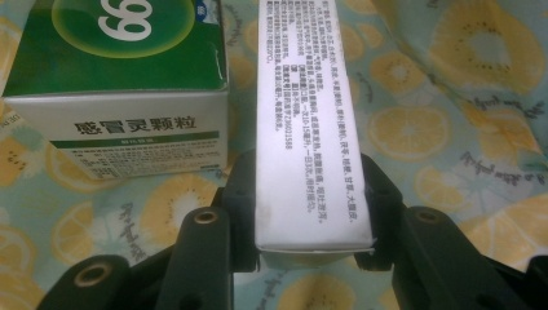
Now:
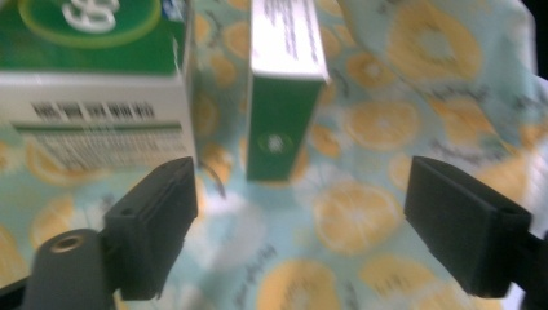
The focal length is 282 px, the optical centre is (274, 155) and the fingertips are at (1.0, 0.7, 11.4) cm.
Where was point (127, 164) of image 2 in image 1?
[159, 171]
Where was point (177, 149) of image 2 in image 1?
[211, 154]
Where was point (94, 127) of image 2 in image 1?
[133, 139]
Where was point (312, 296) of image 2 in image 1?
out of view
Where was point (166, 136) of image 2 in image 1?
[202, 144]
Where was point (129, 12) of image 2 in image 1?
[164, 17]
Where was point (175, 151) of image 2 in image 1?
[208, 156]
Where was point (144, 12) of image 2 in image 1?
[178, 16]
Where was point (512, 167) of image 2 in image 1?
out of view
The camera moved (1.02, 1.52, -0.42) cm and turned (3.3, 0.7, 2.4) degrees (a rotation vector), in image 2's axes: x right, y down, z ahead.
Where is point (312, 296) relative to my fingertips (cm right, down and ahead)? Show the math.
Match in image 1: out of view, so can't triangulate
Depth by eye ≈ 14.8 cm
Right of the camera = (x − centre x) × depth / focal length = (312 − 274) × 14.8 / 282 = 2.0 cm
Down from the camera = (y − centre y) × depth / focal length = (296 − 155) × 14.8 / 282 = 7.4 cm
Offset = (right, down, depth) − fingertips = (2.0, 7.4, 14.8) − (1.0, 0.7, 11.4) = (1.0, 6.7, 3.4) cm
Would closing now pinch that exact spot? no
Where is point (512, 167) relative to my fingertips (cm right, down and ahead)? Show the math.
Match in image 1: out of view, so can't triangulate
Depth by eye ≈ 21.9 cm
Right of the camera ≈ 18.8 cm
Down from the camera ≈ 0.9 cm
Offset = (right, down, depth) − fingertips = (18.8, 0.9, 21.9) − (1.0, 0.7, 11.4) = (17.8, 0.2, 10.5) cm
Would closing now pinch that exact spot? no
